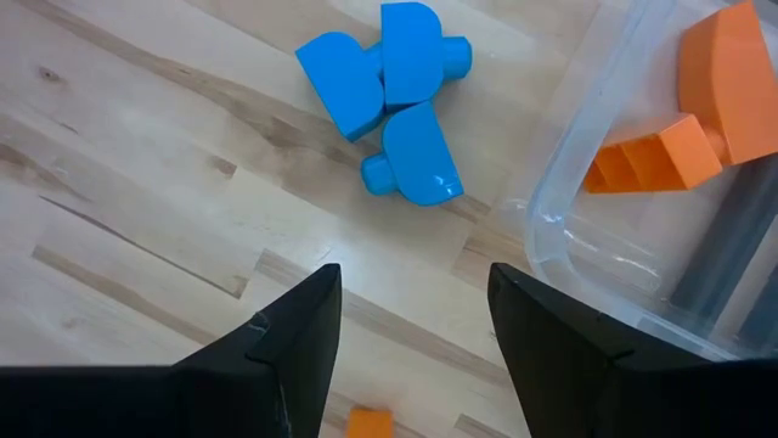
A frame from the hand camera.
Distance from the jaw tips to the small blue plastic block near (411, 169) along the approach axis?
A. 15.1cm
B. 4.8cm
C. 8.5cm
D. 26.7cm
A.
